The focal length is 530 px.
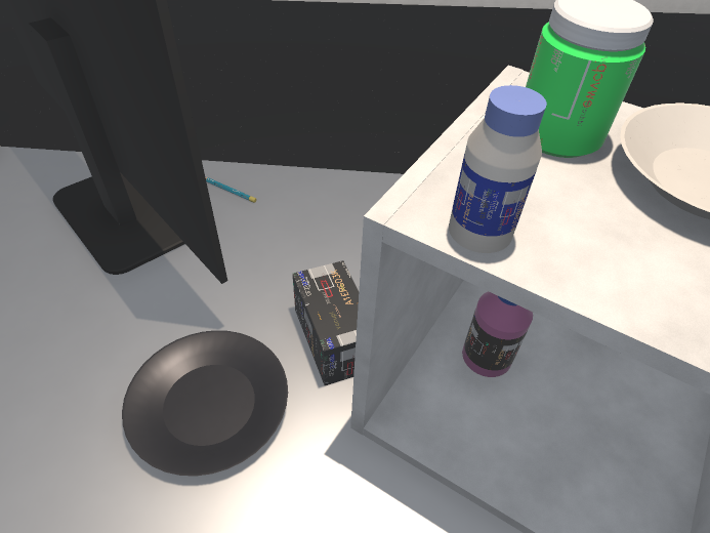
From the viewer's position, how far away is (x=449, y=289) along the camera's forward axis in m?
0.661

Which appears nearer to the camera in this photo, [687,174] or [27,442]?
[687,174]

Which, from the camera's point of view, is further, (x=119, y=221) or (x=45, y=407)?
(x=119, y=221)

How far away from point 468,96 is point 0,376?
2.245 m

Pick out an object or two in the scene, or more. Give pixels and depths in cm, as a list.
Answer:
- bottle [498,170]: 29.4 cm
- jar [586,68]: 35.7 cm
- monitor [118,112]: 59.8 cm
- pencil [231,190]: 85.0 cm

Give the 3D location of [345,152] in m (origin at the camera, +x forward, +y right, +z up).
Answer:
(2.129, -0.036, 0.452)

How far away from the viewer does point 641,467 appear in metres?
0.553

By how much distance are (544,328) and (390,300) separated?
0.311 meters

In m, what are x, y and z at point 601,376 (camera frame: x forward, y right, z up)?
(0.627, 0.293, -0.131)

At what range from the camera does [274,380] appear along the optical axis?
610mm

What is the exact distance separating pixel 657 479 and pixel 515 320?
22.0 centimetres

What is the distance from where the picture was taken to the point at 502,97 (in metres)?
0.286

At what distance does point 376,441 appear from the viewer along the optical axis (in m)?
0.575

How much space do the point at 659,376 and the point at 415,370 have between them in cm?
29.2

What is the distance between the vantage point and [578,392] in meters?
0.612

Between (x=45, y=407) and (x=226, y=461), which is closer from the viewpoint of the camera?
(x=226, y=461)

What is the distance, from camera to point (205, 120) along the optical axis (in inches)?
88.41

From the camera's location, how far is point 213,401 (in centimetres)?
60.2
